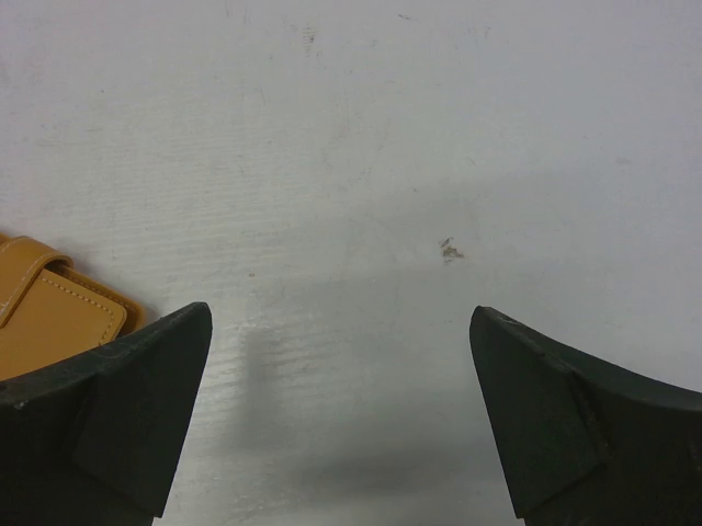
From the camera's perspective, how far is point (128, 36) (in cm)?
23.6

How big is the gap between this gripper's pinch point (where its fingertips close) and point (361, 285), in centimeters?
4.4

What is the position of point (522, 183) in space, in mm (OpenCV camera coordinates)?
(84, -38, 208)

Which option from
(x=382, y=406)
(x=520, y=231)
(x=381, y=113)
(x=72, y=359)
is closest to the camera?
(x=72, y=359)

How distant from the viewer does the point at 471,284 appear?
0.630 feet

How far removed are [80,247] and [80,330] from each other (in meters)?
0.048

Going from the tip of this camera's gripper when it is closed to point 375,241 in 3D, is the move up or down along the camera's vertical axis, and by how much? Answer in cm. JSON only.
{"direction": "up", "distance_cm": 2.8}

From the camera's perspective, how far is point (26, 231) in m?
0.200

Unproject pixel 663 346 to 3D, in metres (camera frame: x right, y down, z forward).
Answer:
(0.135, 0.037, 0.183)

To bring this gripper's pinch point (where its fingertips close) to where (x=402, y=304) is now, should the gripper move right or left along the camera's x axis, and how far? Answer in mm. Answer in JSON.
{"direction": "right", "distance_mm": 26}

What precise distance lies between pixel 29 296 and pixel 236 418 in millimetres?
98

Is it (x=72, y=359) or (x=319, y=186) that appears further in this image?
(x=319, y=186)

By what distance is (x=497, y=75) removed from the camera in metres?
0.228

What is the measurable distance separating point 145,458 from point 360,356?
9.7 cm

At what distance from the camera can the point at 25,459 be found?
6.3 centimetres

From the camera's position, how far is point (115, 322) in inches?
6.71

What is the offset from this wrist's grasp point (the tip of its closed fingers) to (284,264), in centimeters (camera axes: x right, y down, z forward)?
(-2.6, -1.7, 4.6)

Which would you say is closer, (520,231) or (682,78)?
(520,231)

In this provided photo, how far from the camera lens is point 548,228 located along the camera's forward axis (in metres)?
0.200

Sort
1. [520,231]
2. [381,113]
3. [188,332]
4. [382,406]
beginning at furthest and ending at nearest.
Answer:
1. [381,113]
2. [520,231]
3. [382,406]
4. [188,332]

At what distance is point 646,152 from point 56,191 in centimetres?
29.1

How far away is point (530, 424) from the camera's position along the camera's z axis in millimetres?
103

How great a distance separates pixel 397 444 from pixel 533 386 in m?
0.086

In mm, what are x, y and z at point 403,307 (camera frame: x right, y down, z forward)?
(24, 20, 189)

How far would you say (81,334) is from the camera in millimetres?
168

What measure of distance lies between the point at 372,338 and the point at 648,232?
139mm

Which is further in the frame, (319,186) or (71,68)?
(71,68)
